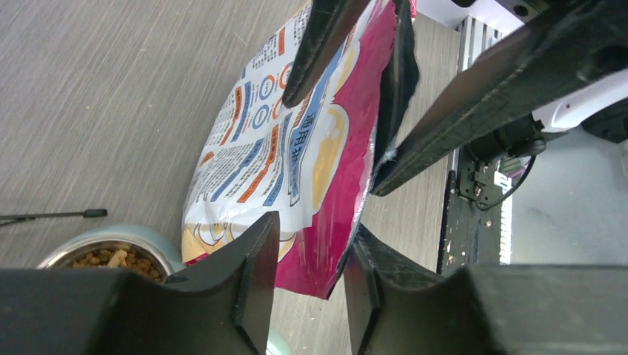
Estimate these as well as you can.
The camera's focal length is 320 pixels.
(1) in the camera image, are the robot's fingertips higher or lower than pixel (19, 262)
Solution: Higher
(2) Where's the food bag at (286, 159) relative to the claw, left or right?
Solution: Left
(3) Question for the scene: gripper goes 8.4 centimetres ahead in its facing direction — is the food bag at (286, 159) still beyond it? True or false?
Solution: False
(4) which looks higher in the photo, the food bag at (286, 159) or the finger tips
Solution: The food bag at (286, 159)
